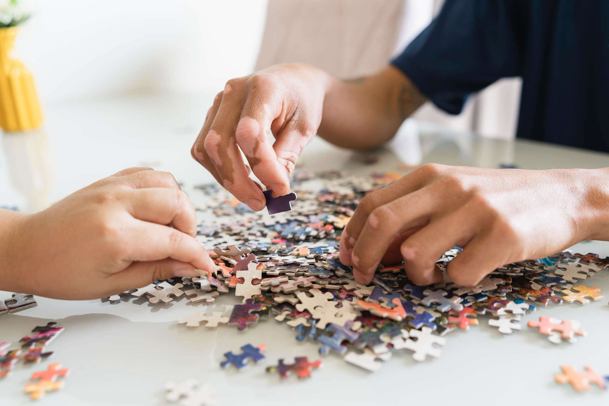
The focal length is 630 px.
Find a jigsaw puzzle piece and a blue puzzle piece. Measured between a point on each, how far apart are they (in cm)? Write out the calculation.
Jigsaw puzzle piece: pixel (367, 359), depth ≈ 27.4 cm
Blue puzzle piece: pixel (243, 357), depth ≈ 27.8 cm
Difference in the image plane ≈ 5.4 cm
Depth difference = 27.8 - 27.4 = 0.4 cm
Total distance = √(difference in the image plane² + depth difference²) = √(5.4² + 0.4²) = 5.4 cm
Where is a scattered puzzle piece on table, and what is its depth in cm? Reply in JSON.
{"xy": [557, 327], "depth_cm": 29.1}
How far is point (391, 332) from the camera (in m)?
0.285
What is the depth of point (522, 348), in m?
0.282
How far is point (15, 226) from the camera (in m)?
0.311
